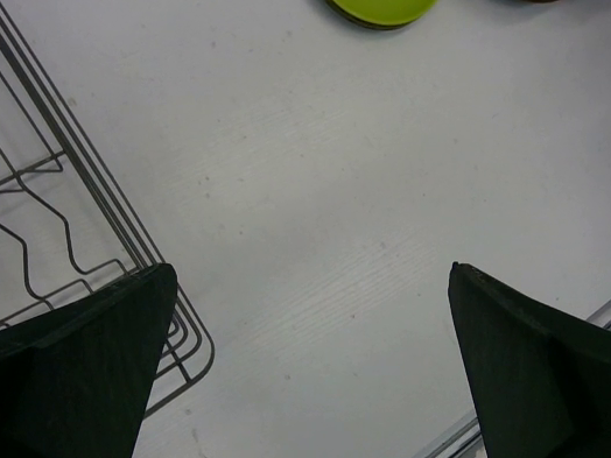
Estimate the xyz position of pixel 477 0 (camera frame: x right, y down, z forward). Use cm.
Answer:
(19.5, -26.0, 50.0)

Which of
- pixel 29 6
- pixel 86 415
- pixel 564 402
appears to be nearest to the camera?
pixel 564 402

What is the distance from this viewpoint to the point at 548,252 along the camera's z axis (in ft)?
1.697

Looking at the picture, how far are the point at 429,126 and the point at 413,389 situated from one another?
277mm

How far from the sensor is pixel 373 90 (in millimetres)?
464

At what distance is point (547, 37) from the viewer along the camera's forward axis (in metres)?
0.526

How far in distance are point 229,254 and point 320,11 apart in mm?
257

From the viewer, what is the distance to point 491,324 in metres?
0.109

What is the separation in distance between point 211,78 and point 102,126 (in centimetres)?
10.4

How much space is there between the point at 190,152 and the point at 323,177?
12.7 centimetres

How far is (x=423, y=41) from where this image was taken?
18.93 inches

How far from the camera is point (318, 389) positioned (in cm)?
44.0

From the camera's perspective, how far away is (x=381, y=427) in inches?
17.96

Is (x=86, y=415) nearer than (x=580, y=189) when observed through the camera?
Yes

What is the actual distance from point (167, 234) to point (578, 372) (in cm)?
37.6

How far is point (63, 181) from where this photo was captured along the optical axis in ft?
1.267

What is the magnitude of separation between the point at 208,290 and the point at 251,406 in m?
0.114

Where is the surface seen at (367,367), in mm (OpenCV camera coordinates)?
(63, 139, 454)

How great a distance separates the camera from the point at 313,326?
1.444 feet

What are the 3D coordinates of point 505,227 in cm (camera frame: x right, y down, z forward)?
(22.6, -0.1, 50.2)

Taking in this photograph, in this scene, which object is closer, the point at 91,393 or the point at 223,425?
the point at 91,393

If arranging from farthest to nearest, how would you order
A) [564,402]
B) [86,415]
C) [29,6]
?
[29,6] → [86,415] → [564,402]

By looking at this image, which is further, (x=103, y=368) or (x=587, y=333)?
(x=103, y=368)
